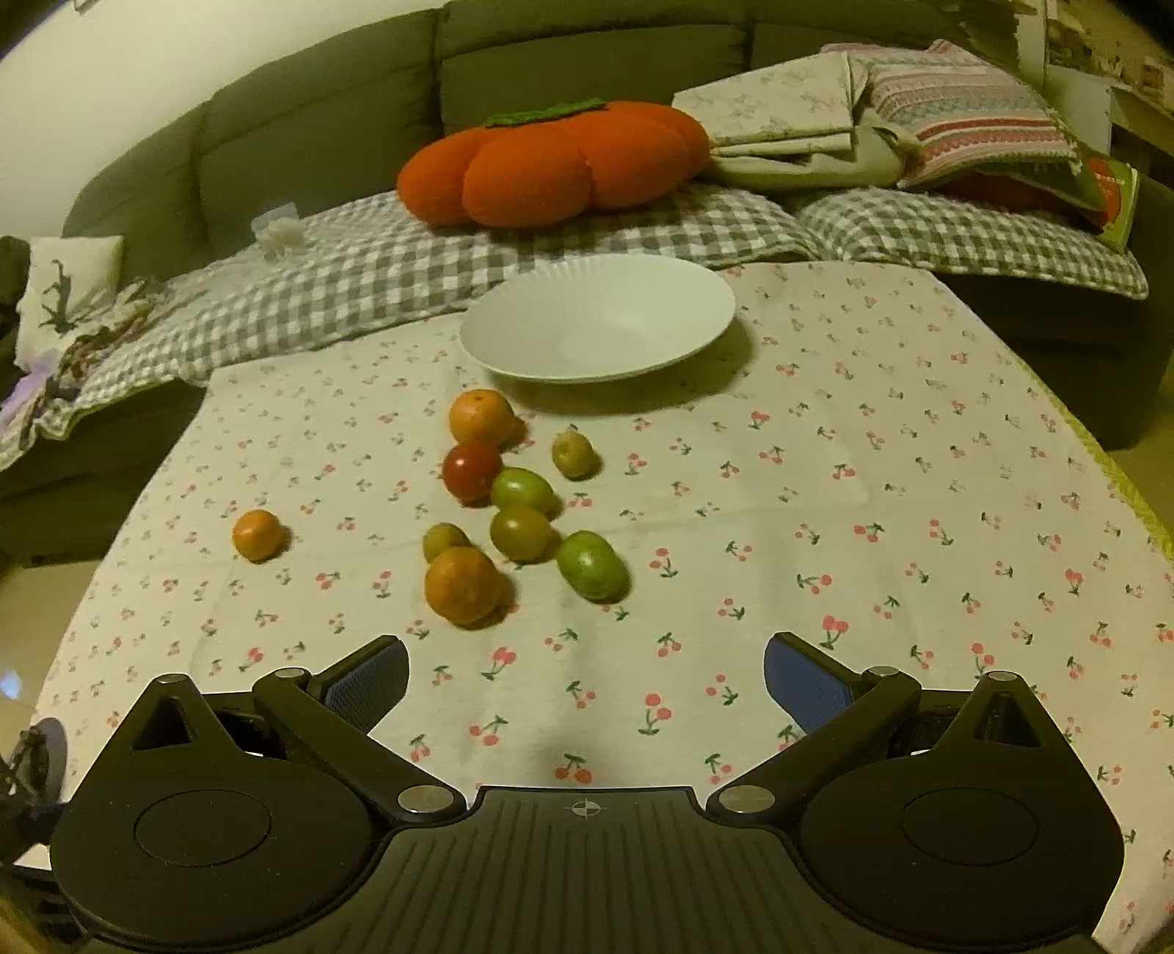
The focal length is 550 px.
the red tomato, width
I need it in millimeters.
33 mm
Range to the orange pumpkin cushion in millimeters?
451 mm
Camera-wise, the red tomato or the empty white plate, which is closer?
the red tomato
